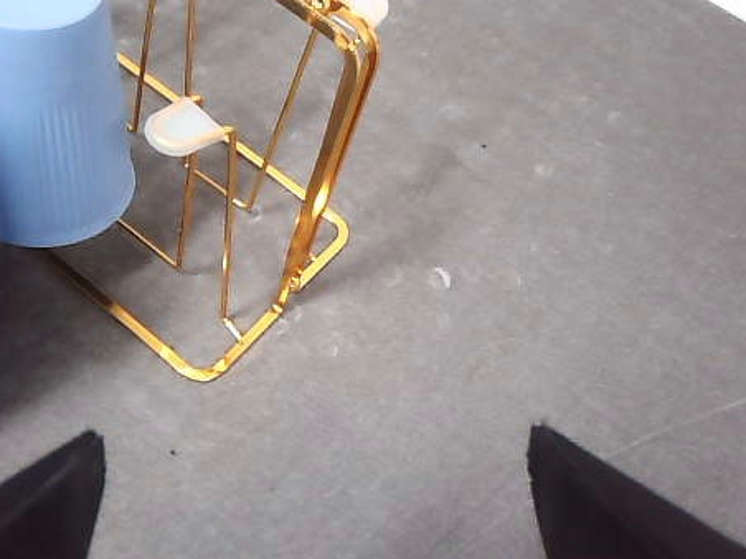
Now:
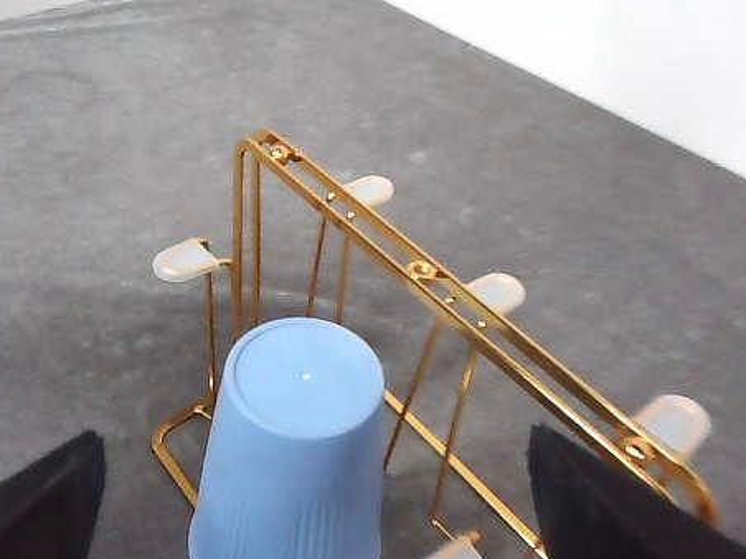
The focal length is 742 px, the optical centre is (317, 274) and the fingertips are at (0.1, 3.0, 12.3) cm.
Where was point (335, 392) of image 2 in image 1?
out of view
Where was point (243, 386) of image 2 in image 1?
out of view
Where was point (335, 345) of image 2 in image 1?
out of view
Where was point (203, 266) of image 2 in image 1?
out of view
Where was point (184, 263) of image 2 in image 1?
out of view
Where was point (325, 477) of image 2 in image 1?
[60, 73]
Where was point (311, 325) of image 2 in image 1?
out of view
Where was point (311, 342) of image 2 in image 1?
out of view
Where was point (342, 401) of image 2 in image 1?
[66, 0]
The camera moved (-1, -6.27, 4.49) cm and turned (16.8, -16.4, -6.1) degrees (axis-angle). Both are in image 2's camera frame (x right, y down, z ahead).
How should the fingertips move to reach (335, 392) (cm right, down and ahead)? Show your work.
Same point in image 1: out of view, so can't triangulate
Depth by eye ≈ 25.8 cm
Right of the camera = (x - centre x) × depth / focal length = (335 - 317) × 25.8 / 742 = 0.6 cm
Down from the camera = (y - centre y) × depth / focal length = (392 - 274) × 25.8 / 742 = 4.1 cm
From the fingertips = (right, down, depth) - fingertips = (0.6, 4.1, 25.8) - (0.1, 3.0, 12.3) = (0.5, 1.1, 13.5) cm
Is that point where the fingertips would close? no
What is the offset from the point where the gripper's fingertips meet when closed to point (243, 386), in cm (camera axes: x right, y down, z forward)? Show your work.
Same point in image 1: out of view, so can't triangulate
Depth by eye ≈ 25.7 cm
Right of the camera = (x - centre x) × depth / focal length = (243 - 317) × 25.7 / 742 = -2.6 cm
Down from the camera = (y - centre y) × depth / focal length = (386 - 274) × 25.7 / 742 = 3.9 cm
From the fingertips = (right, down, depth) - fingertips = (-2.6, 3.9, 25.7) - (0.1, 3.0, 12.3) = (-2.7, 0.9, 13.4) cm
Is that point where the fingertips would close? no
